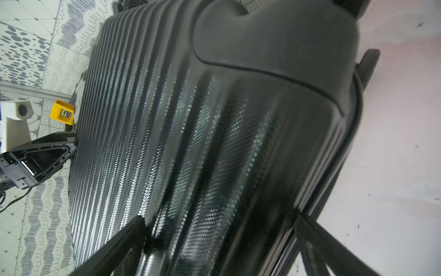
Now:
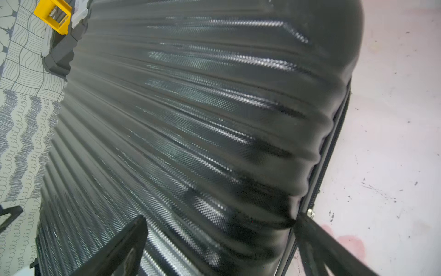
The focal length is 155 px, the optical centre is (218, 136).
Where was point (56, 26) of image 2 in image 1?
[67, 121]
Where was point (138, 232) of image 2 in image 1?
on the gripper
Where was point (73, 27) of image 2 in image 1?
[74, 123]
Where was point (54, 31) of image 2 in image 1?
[65, 123]
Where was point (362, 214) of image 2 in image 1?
hidden
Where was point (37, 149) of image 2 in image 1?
[63, 222]
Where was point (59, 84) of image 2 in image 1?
hidden
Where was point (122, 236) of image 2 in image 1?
on the gripper
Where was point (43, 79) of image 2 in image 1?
hidden
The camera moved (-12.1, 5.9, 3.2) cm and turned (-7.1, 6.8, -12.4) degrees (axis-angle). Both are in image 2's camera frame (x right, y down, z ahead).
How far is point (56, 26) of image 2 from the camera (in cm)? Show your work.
Match in image 1: (67, 121)
Lens distortion: small, but non-square pixels can throw off triangulation
Estimated depth ≈ 47.3 cm
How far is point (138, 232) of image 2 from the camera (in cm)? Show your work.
Match in image 1: it moves with the camera, so can't triangulate
Estimated depth ≈ 8.6 cm
